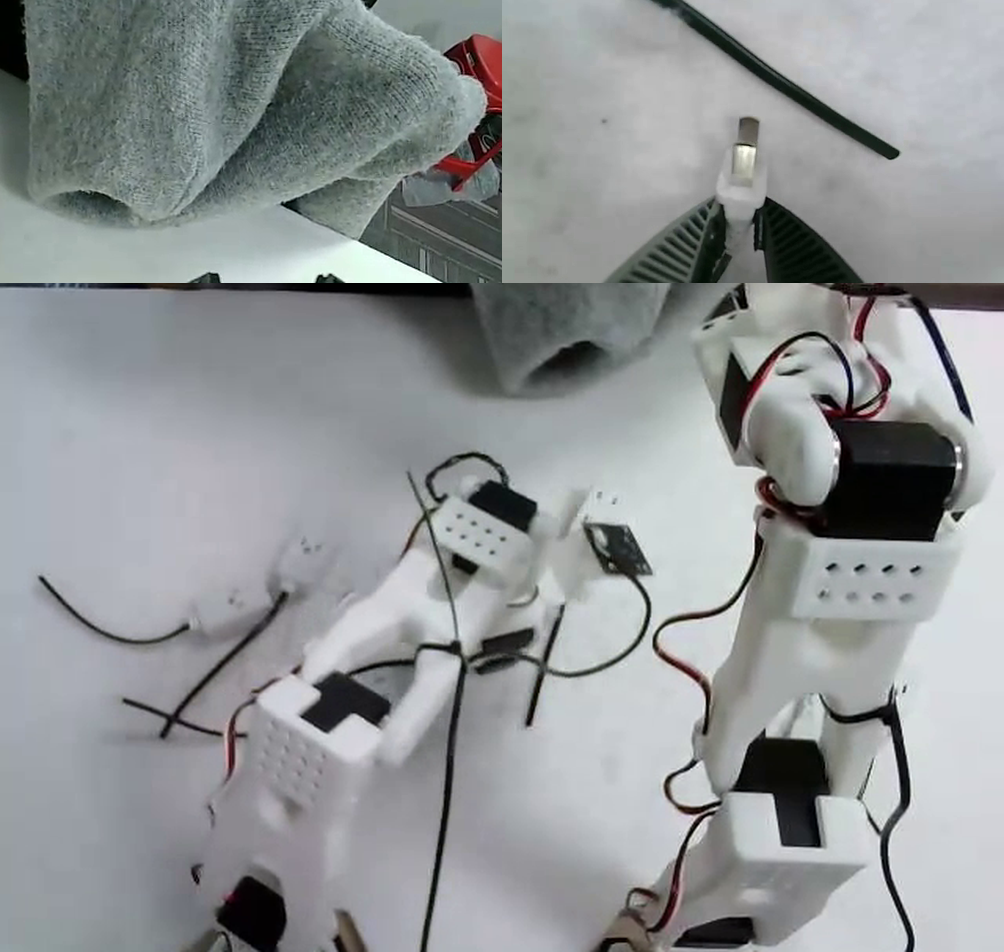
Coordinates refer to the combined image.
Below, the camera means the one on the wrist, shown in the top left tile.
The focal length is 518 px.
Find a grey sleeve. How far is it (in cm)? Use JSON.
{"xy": [220, 84], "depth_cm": 26.7}
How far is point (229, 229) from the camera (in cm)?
47.6
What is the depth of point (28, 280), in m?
0.387
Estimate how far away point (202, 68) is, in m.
0.257
